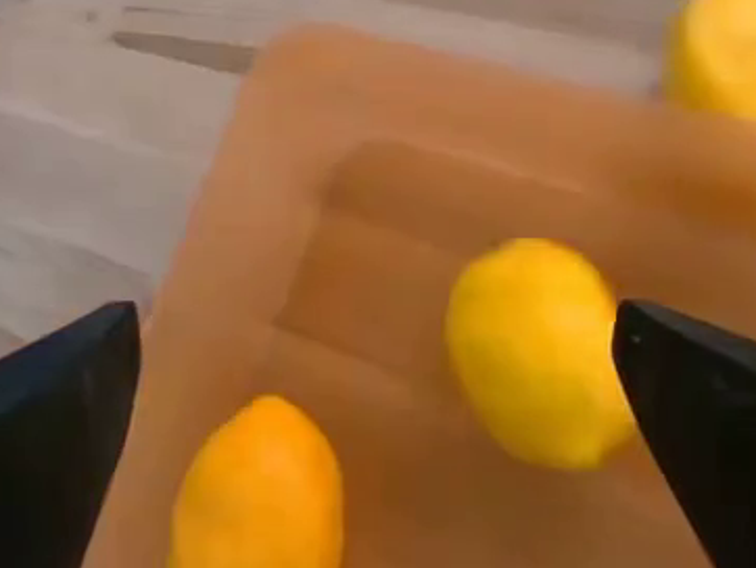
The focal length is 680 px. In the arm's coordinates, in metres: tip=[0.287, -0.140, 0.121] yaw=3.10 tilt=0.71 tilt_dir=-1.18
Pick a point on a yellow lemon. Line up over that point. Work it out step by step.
Yellow lemon: at (531, 314)
Going straight down, the gripper lands at: (475, 360)
Gap right in the image ≈ 0.016 m
Gap up in the image ≈ 0.012 m
Image right, in the arm's axes = (cos(yaw), sin(yaw)) = (cos(3.10), sin(3.10)) = (-0.999, 0.042)
Image up, in the arm's axes = (-sin(yaw), cos(yaw)) = (-0.042, -0.999)
Move = gap right · image right + gap up · image up = 0.016 · (-0.999, 0.042) + 0.012 · (-0.042, -0.999) = (-0.016, -0.011) m
Target = tip + move = (0.287, -0.140) + (-0.016, -0.011) = (0.271, -0.151) m
Distance to move = √((-0.016)² + (-0.011)²) = 0.019 m
Already lined up (within 0.02 m)? 0.019 < 0.02, so yes
